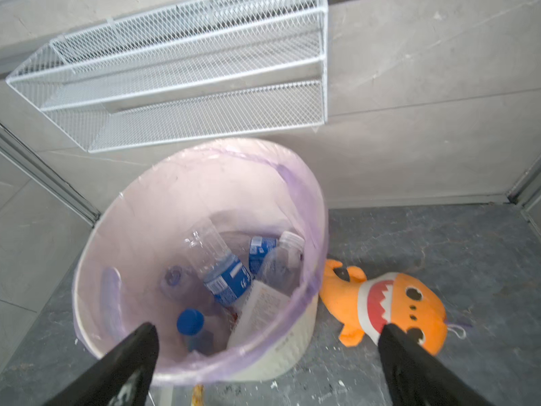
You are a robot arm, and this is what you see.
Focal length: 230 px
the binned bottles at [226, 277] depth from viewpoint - 33.9 centimeters
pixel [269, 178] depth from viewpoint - 33.9 centimeters
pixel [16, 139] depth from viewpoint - 56.9 centimeters
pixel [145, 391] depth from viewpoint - 8.3 centimeters
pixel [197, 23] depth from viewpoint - 33.0 centimeters
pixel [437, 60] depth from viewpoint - 35.2 centimeters
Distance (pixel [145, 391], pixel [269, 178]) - 27.8 centimeters
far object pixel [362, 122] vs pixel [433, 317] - pixel [362, 122]
